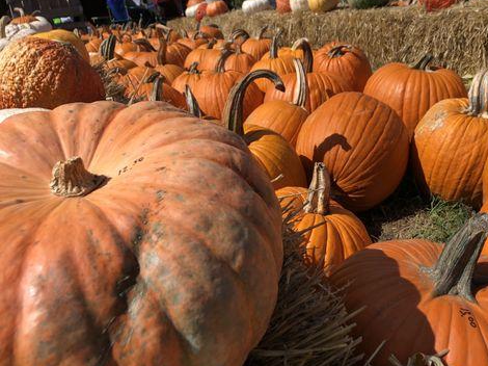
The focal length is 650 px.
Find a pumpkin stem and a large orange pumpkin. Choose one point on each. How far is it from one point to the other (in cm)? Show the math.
Pumpkin stem: pixel (461, 258), depth ≈ 94.8 cm
Large orange pumpkin: pixel (459, 141), depth ≈ 146.7 cm
Gap in the image plane ≈ 25.9 cm
Depth gap = 146.7 - 94.8 = 51.9 cm
Straight-line distance = √(gap in the image plane² + depth gap²) = √(25.9² + 51.9²) = 58.0 cm
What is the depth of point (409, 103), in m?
1.712
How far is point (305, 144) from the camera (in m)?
1.563
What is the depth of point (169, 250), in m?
0.775
